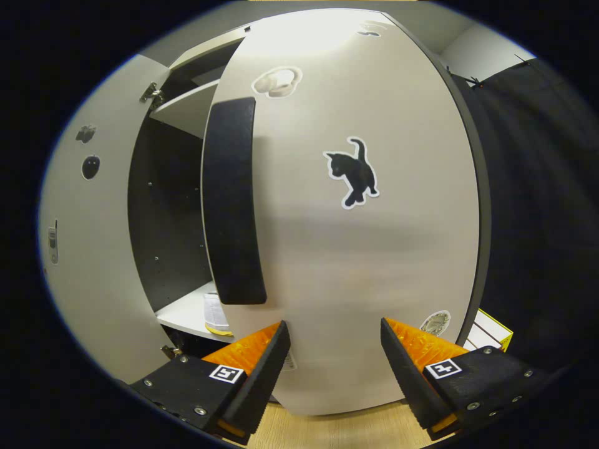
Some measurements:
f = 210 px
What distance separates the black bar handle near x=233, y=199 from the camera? 0.109 m
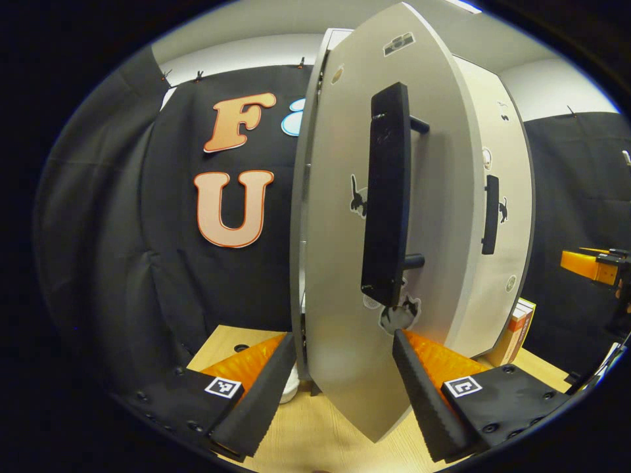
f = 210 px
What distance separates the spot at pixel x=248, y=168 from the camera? 0.684 m
